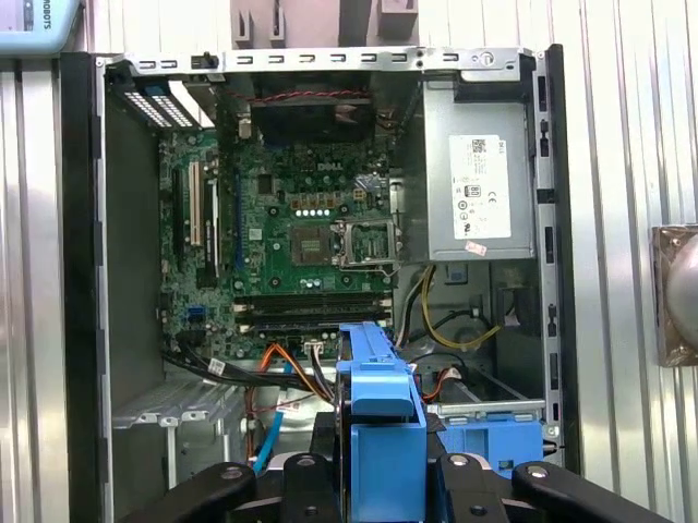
The spot at pixel <312, 247> is how far from the camera?
45.6 cm
Checking: how far is the spot at pixel <319, 59> from my camera right now?
30.6 cm
What's the distance from my viewpoint to the spot at pixel <405, 315>?
45.5 cm
Work out how far the spot at pixel <661, 411> is from the spot at pixel <681, 295>.
13.6 cm
What's the range from the camera to the spot at pixel <661, 411>?
48.7 cm
I want to know how far the spot at pixel <315, 31> is from the camera.
47.4 cm
What depth would a depth sensor at the camera report for the spot at pixel <432, 348>?
45.9 cm
